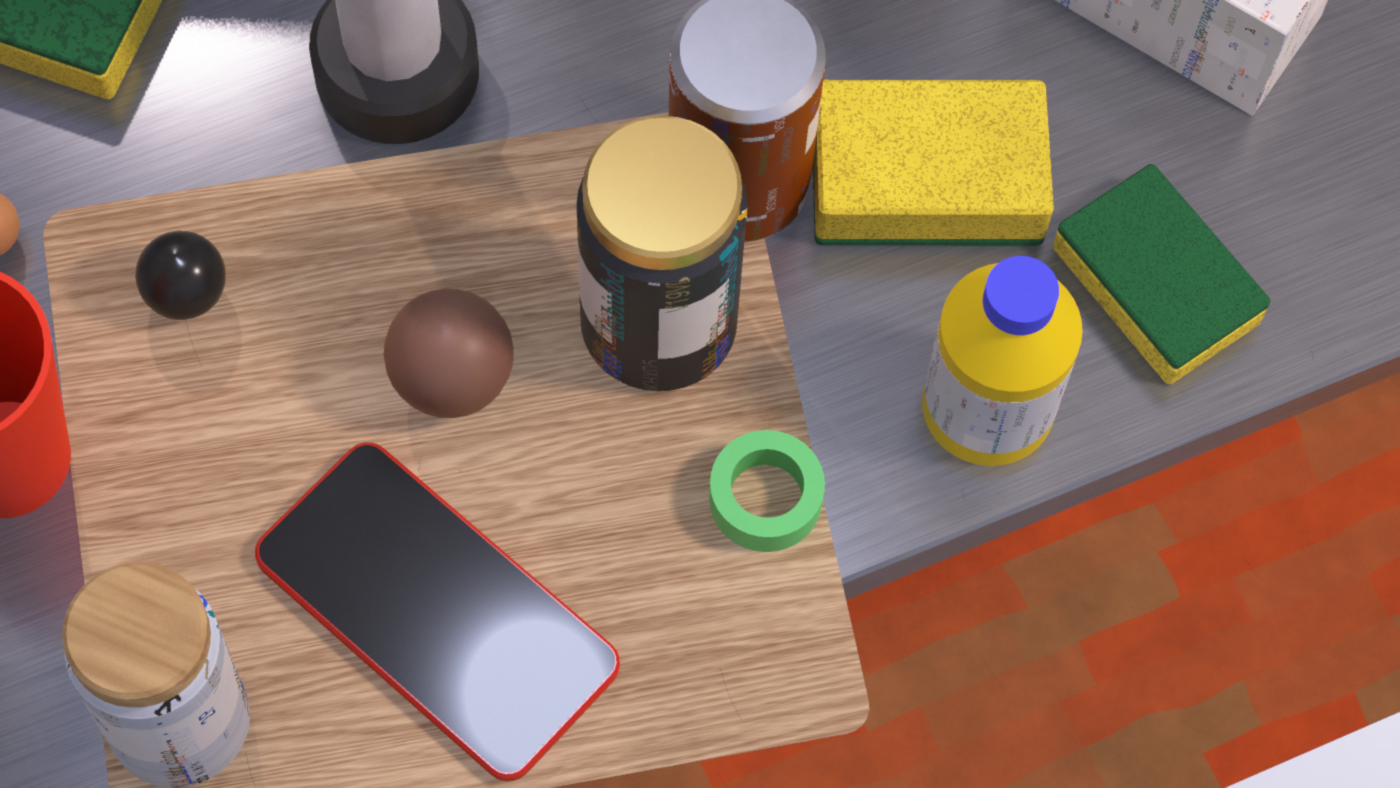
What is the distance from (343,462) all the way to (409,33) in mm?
192

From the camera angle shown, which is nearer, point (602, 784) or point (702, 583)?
point (702, 583)

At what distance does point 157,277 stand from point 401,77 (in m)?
0.144

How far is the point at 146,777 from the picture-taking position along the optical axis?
3.960 feet

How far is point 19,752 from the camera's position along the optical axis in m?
1.226

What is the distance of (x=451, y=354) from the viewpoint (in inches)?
48.93

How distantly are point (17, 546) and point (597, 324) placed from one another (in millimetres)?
270

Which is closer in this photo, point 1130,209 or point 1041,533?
point 1130,209

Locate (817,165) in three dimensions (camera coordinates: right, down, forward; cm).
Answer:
(5.3, -10.3, 130.8)

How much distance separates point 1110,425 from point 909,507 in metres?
0.099

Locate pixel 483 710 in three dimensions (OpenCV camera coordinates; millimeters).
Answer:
(-92, 134, 1229)

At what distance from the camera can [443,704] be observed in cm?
123.0

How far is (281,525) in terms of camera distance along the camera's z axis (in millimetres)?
1259

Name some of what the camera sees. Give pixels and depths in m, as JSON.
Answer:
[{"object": "can", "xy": [754, 97], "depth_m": 1.218}, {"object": "ball", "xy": [180, 275], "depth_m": 1.272}]

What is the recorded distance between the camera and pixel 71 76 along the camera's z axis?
1.337 meters

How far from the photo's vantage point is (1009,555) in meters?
2.229

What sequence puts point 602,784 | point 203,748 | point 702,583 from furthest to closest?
point 602,784 → point 702,583 → point 203,748

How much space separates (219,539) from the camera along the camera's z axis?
1265 mm
